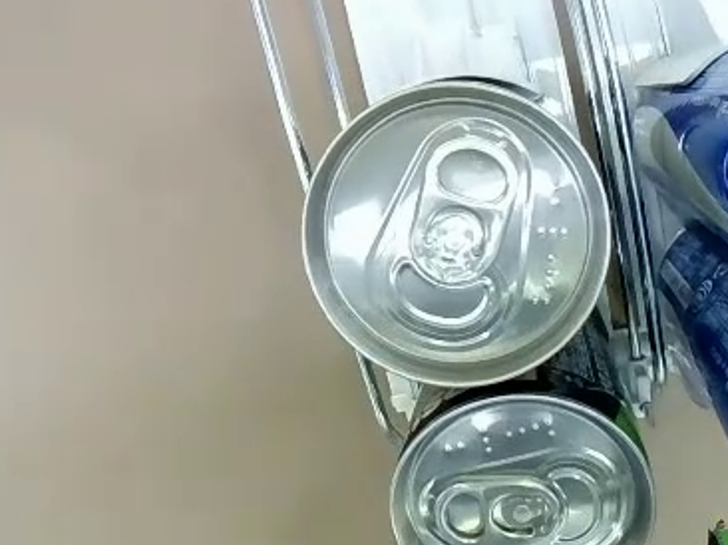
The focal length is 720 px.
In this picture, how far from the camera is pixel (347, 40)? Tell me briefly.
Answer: It's 23.6 cm away.
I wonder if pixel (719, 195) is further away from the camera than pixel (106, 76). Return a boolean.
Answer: False
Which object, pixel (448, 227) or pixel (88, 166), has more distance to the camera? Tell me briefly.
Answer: Pixel (88, 166) is farther.
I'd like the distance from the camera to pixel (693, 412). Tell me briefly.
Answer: Roughly 24.7 cm.
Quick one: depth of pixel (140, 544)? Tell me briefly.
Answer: Roughly 31.3 cm.
